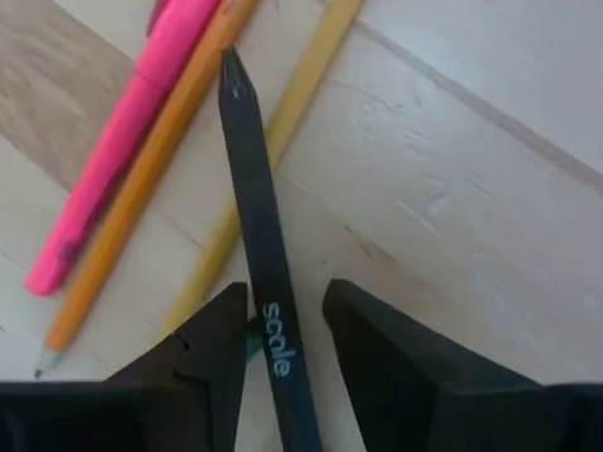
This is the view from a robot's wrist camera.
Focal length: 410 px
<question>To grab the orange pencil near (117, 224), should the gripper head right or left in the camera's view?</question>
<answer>Left.</answer>
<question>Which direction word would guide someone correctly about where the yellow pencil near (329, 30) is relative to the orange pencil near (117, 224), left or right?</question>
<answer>Right.</answer>
